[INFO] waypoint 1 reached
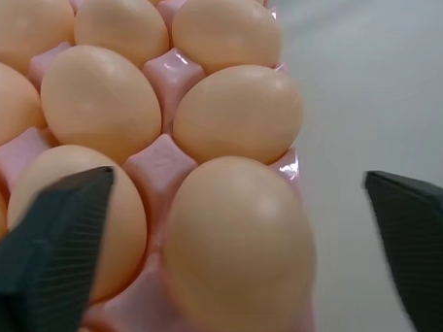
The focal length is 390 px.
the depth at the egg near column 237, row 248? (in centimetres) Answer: 9.0 cm
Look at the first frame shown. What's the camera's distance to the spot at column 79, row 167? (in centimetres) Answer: 11.0 cm
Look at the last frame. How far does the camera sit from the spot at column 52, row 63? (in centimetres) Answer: 13.0 cm
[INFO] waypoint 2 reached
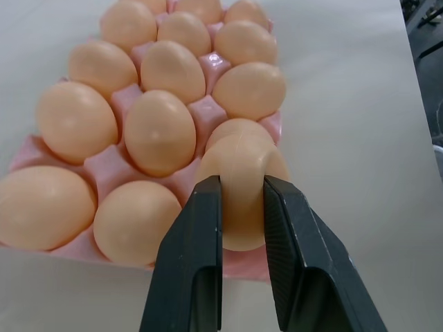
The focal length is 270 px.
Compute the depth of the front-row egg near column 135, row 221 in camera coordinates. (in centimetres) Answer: 11.8 cm
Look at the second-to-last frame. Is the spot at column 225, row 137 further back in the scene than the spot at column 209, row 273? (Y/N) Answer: Y
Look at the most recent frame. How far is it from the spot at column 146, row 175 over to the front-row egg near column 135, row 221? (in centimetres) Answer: 3.2 cm
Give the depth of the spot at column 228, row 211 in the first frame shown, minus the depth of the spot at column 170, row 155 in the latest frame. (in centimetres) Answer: -4.7 cm
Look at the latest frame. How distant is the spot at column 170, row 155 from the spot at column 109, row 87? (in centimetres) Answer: 5.9 cm
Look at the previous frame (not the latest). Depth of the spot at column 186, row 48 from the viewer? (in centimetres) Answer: 15.3 cm
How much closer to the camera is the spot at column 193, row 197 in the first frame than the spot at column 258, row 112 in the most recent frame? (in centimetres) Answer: 6.8 cm
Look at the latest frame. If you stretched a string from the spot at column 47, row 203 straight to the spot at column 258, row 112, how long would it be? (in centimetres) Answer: 12.1 cm
